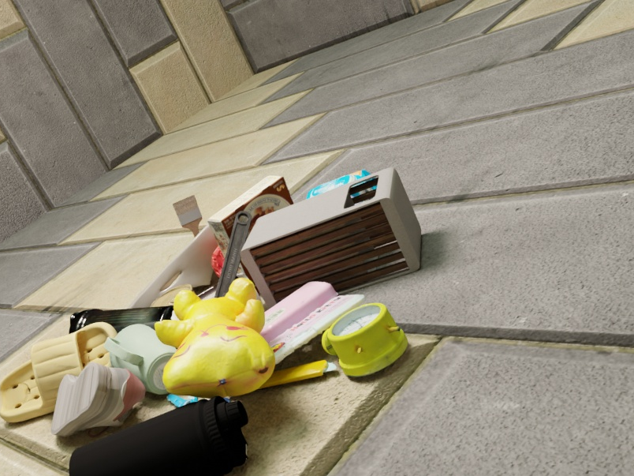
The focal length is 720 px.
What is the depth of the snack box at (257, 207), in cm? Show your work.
Opposite edges: (211, 264), (288, 189)
Actual size parallel to the image plane ≈ 17.5 cm
Size in the image = √((288 − 211)² + (264 − 189)²) = 107 px
Depth = focal length × actual size / size in the image = 720 × 17.5 / 107 = 117.8 cm
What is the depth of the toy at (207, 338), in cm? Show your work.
Opposite edges: (154, 327), (263, 327)
Actual size parallel to the image plane ≈ 13.1 cm
Size in the image = 263 − 154 = 109 px
Depth = focal length × actual size / size in the image = 720 × 13.1 / 109 = 86.5 cm
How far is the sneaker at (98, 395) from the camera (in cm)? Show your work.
Opposite edges: (53, 410), (145, 390)
Actual size parallel to the image plane ≈ 13.2 cm
Size in the image = √((145 − 53)² + (410 − 390)²) = 94 px
Depth = focal length × actual size / size in the image = 720 × 13.2 / 94 = 101.1 cm
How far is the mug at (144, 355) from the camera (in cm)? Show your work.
Opposite edges: (104, 346), (166, 390)
Actual size parallel to the image plane ≈ 10.8 cm
Size in the image = √((166 − 104)² + (390 − 346)²) = 76 px
Depth = focal length × actual size / size in the image = 720 × 10.8 / 76 = 102.3 cm
